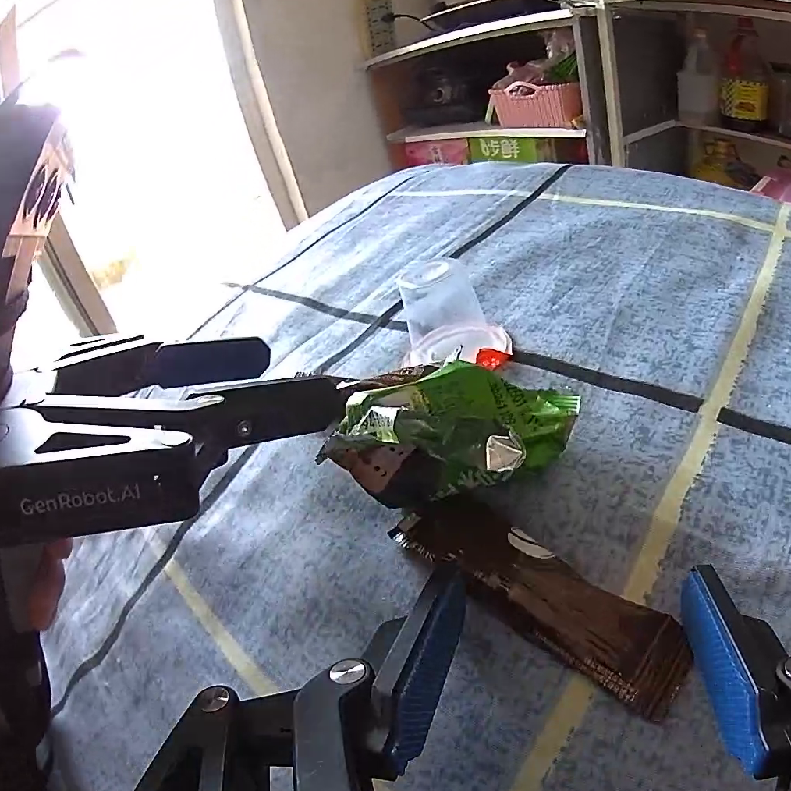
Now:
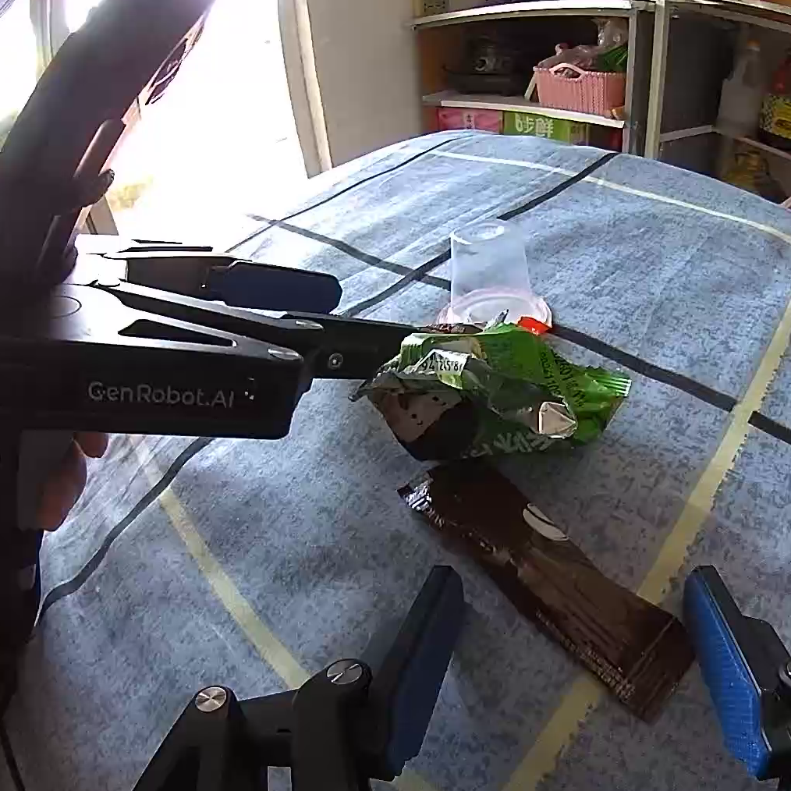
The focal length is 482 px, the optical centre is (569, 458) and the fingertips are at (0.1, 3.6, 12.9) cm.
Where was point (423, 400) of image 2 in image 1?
[382, 452]
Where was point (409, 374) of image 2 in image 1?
[352, 435]
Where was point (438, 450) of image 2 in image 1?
[411, 494]
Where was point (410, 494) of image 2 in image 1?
[400, 534]
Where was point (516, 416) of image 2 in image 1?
[464, 455]
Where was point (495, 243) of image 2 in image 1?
[441, 282]
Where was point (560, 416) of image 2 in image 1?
[507, 448]
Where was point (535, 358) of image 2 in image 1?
[486, 391]
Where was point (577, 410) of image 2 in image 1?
[530, 437]
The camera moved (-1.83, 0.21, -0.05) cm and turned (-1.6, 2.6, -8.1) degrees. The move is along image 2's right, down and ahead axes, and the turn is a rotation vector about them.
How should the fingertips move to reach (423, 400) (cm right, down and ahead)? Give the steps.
Match in image 1: (382, 452)
Lens distortion: too large to triangulate
Depth by eye: about 12.3 cm
Right of the camera: about -3.9 cm
Down from the camera: about -1.5 cm
From the fingertips = (right, down, depth) - fingertips = (-3.9, -1.5, 12.3) - (0.1, 3.6, 12.9) = (-4.0, -5.1, -0.6) cm
Between the fingers? no
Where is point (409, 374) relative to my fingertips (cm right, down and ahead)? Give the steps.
Match in image 1: (352, 435)
Lens distortion: too large to triangulate
Depth by eye: about 11.7 cm
Right of the camera: about -4.1 cm
Down from the camera: about -2.1 cm
From the fingertips = (right, down, depth) - fingertips = (-4.1, -2.1, 11.7) - (0.1, 3.6, 12.9) = (-4.2, -5.7, -1.2) cm
Between the fingers? no
